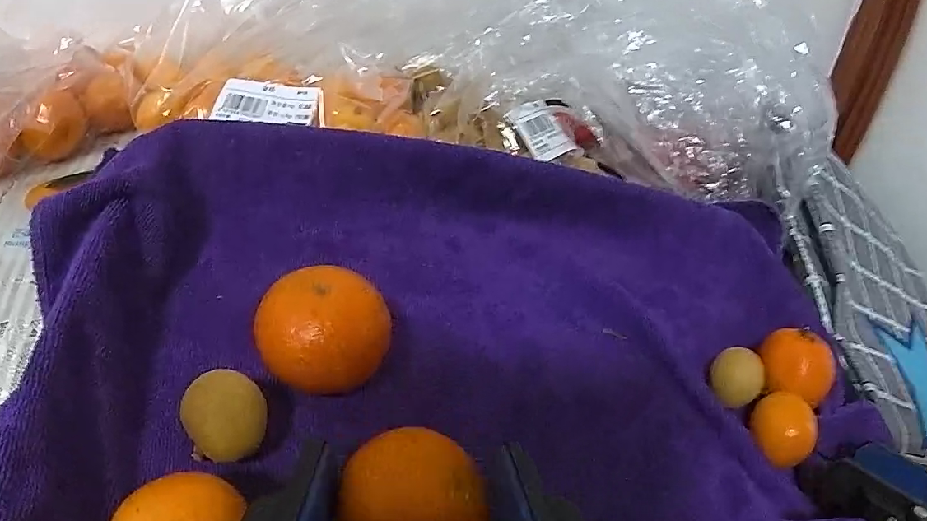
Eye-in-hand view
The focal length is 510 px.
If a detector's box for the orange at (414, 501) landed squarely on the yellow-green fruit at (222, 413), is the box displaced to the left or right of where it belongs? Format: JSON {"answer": "left"}
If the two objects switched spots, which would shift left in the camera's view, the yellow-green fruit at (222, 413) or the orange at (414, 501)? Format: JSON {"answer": "the orange"}
